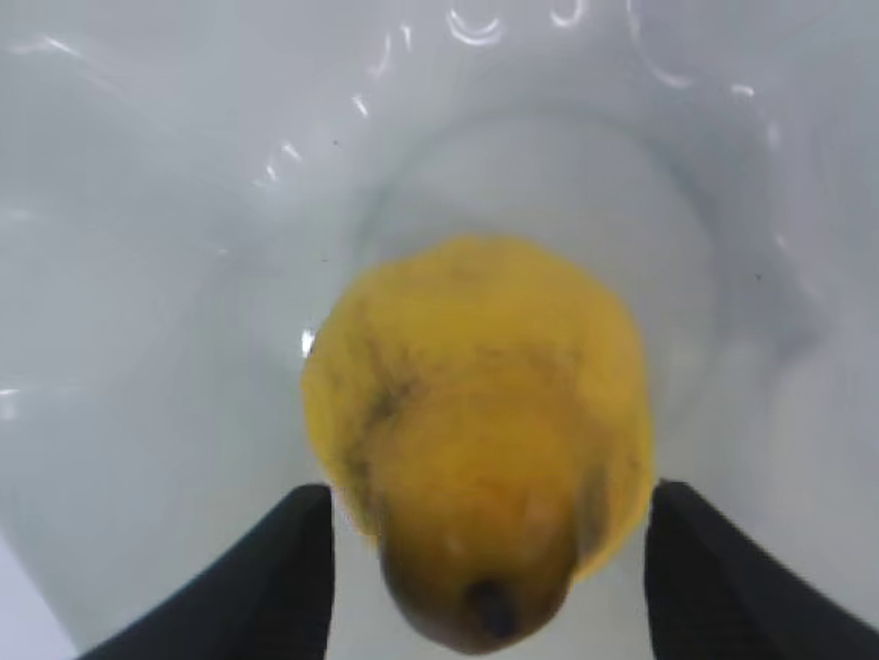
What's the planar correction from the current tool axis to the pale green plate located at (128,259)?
8.4 centimetres left, 2.7 centimetres up

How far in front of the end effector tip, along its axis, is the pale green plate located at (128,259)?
6.8 centimetres

